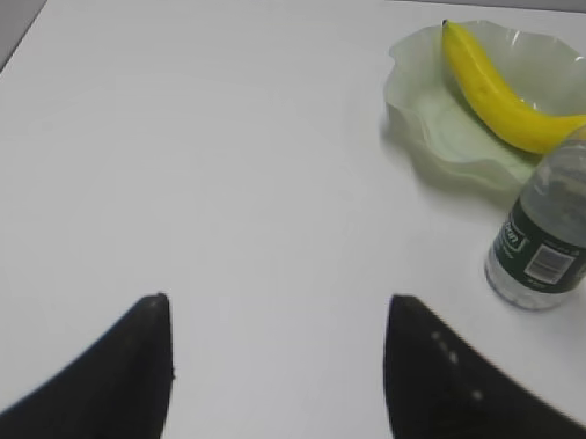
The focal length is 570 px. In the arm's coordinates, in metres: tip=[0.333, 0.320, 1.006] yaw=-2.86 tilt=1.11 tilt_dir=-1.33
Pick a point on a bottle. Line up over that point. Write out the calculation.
Bottle: pixel (571, 210)
Spot straight below the gripper: below the picture
Gap right in the picture ≈ 0.192 m
Gap up in the picture ≈ 0.162 m
Picture right, in the arm's axes = (cos(yaw), sin(yaw)) = (cos(-2.86), sin(-2.86)) = (-0.961, -0.278)
Picture up, in the arm's axes = (-sin(yaw), cos(yaw)) = (0.278, -0.961)
Move = gap right * picture right + gap up * picture up = 0.192 * (-0.961, -0.278) + 0.162 * (0.278, -0.961) = (-0.139, -0.209) m
New position = tip + move = (0.333, 0.320) + (-0.139, -0.209) = (0.194, 0.111) m
Length of the move = sqrt((-0.139)^2 + (-0.209)^2) = 0.251 m
Lined up before the move (within 0.02 m)? 0.251 >= 0.02, so no
